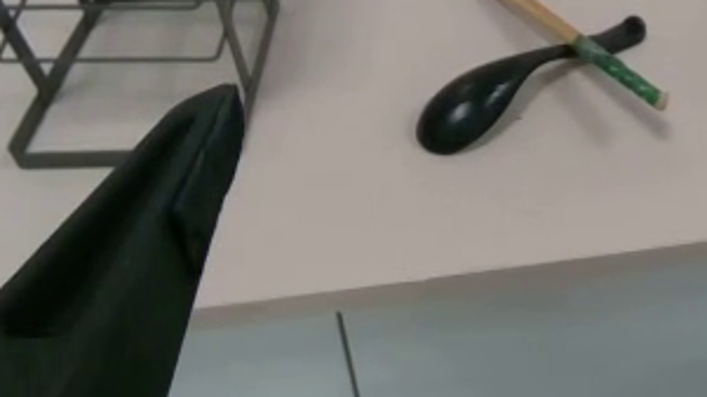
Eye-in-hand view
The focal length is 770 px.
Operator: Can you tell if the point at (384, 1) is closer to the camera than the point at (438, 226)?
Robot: No.
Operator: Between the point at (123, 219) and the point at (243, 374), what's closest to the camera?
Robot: point at (123, 219)
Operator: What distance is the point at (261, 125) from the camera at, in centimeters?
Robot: 42.8
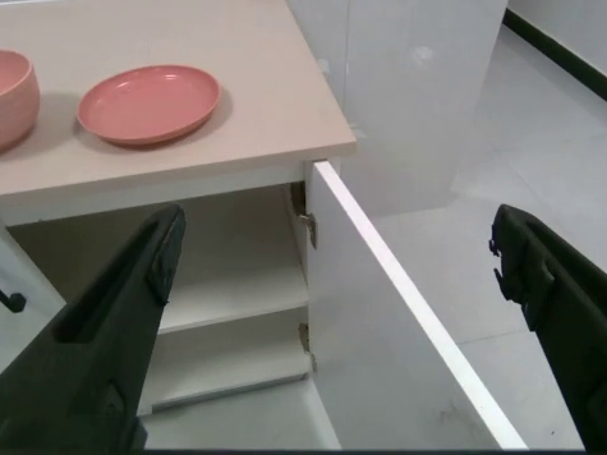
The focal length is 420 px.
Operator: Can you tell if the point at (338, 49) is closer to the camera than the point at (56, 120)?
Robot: No.
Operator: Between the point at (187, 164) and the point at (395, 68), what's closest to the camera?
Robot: point at (187, 164)
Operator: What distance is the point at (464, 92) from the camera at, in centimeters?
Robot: 119.0
